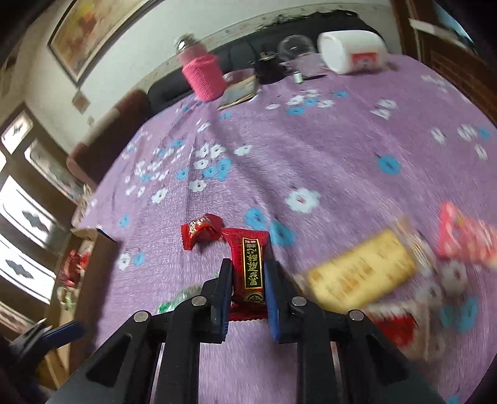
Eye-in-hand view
Length of the small red candy at (204, 229)?
1. 1.9 centimetres
2. 3.8 centimetres
=> 2. 3.8 centimetres
Along the viewing direction, how far away is the small red candy at (204, 229)?
1. 15.3 centimetres
2. 5.1 centimetres
3. 10.6 centimetres
4. 7.3 centimetres
=> 1. 15.3 centimetres
The box — depth?
1. 18.1 centimetres
2. 27.9 centimetres
=> 1. 18.1 centimetres
Planning a pinch grasp on the small red candy at (204, 229): how wide is it?
1. 4.0 centimetres
2. 7.4 centimetres
3. 2.2 centimetres
4. 13.7 centimetres
=> 3. 2.2 centimetres
What's the 3D distance the box at (92, 288) to the small red candy at (204, 229)?
1. 19.6 centimetres
2. 40.1 centimetres
=> 1. 19.6 centimetres
